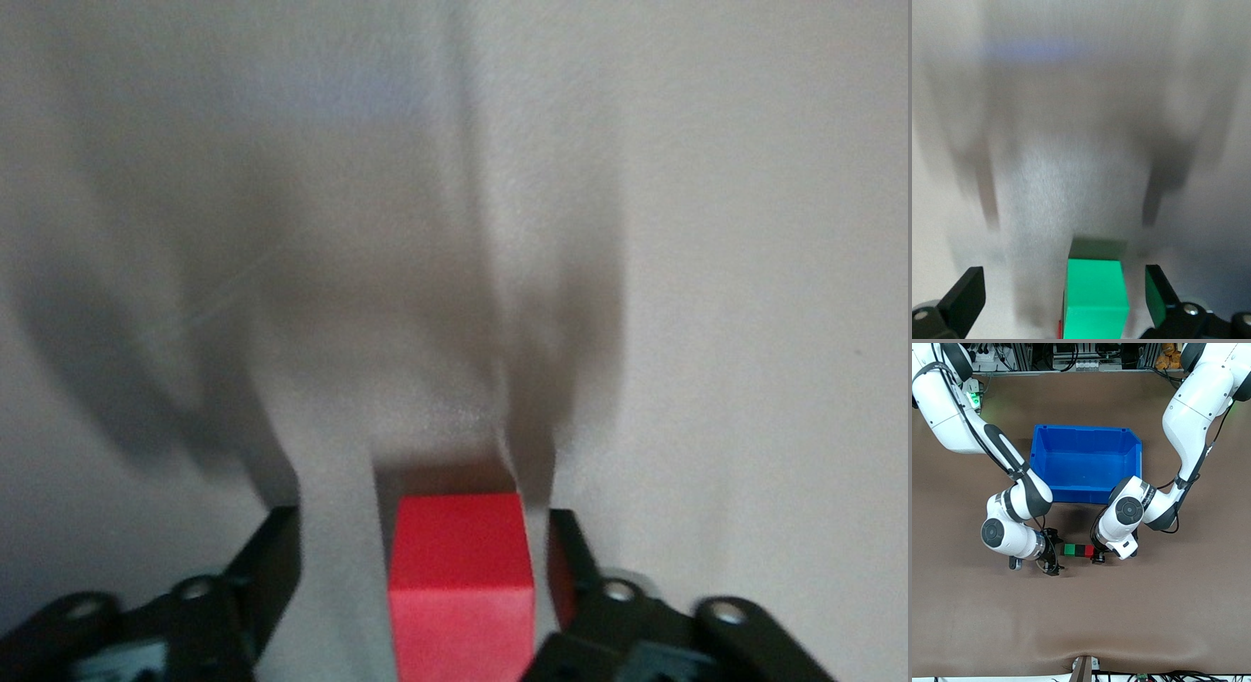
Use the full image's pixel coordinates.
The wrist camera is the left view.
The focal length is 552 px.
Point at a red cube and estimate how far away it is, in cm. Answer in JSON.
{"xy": [460, 583], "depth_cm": 12.7}
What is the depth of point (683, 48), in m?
0.127
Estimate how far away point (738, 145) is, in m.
0.135
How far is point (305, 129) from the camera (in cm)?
13.0
